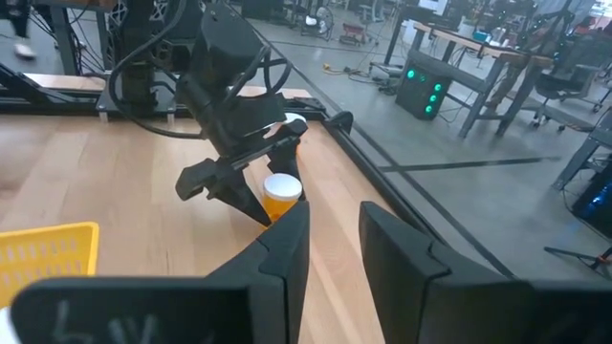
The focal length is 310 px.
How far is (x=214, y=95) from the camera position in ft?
1.15

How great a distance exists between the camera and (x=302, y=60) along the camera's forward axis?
4475 mm

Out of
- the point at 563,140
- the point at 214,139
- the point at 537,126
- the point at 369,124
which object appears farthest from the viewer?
the point at 537,126

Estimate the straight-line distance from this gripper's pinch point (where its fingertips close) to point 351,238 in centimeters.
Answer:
30.3

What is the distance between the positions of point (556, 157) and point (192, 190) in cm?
403.9

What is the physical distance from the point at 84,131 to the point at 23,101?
0.11 m

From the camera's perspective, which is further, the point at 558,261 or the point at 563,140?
the point at 563,140

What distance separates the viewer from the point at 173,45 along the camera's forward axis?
354 millimetres

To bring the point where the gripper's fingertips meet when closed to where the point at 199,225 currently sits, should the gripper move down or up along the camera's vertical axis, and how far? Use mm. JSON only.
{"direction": "down", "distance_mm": 46}

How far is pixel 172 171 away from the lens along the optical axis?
44.5 centimetres

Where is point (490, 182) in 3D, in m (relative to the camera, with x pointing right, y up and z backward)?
(1.508, -0.102, -2.510)

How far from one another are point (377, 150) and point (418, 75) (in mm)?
1380

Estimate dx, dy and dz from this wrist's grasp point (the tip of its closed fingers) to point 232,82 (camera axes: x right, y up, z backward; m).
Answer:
(-0.090, 0.115, -0.233)

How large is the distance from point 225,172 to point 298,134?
0.12 metres

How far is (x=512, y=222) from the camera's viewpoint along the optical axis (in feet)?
6.88

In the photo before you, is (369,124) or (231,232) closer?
(231,232)

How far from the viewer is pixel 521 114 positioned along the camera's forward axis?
12.855 ft

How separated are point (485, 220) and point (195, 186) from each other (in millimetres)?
2196

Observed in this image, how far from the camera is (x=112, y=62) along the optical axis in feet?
1.67

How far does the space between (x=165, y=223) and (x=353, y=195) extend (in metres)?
0.27

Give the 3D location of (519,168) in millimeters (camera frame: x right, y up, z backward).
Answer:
(1990, 17, -2850)

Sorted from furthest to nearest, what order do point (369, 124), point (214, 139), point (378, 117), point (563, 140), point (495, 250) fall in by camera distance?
point (563, 140), point (378, 117), point (369, 124), point (495, 250), point (214, 139)

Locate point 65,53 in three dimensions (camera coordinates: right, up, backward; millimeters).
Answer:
(-1162, 566, -1494)

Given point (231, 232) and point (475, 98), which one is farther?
point (475, 98)

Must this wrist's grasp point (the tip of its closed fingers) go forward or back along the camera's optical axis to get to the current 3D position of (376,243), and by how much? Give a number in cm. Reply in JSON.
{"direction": "back", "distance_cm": 2.2}

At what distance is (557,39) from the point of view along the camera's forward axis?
3116 millimetres

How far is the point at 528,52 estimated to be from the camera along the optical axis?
311.0 centimetres
